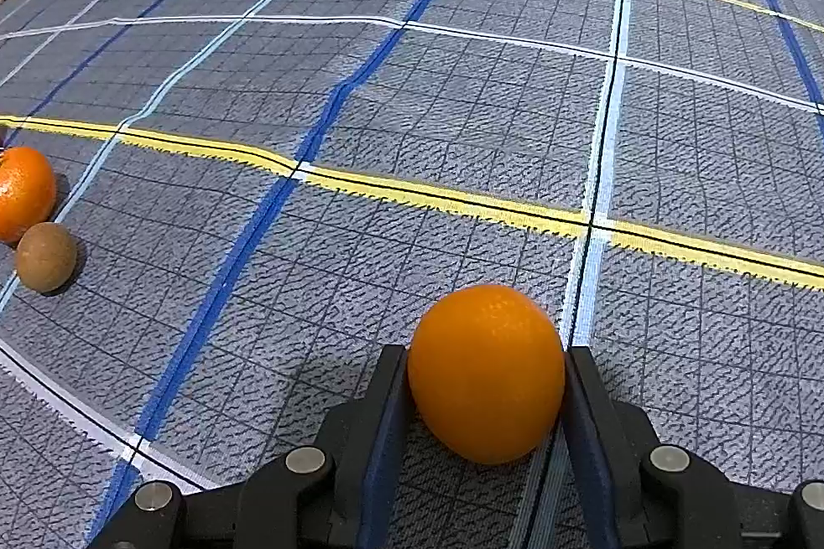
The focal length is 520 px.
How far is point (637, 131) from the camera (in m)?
0.188
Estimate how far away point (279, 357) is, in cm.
12.9
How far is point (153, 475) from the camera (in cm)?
10.4
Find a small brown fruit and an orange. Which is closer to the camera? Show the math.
Small brown fruit: at (47, 253), depth ≈ 12.9 cm
Orange: at (485, 351), depth ≈ 9.8 cm
Comparison: 9.8 < 12.9
Closer: orange
